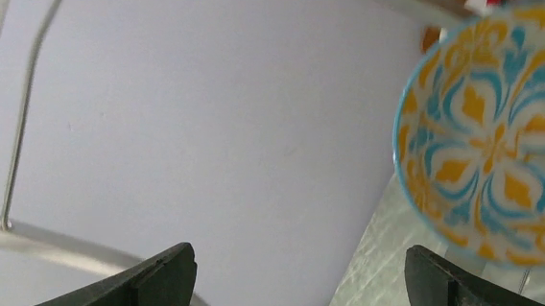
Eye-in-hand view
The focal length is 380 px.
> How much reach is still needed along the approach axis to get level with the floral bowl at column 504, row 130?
Around 6.9 cm
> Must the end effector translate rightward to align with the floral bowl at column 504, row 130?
Yes
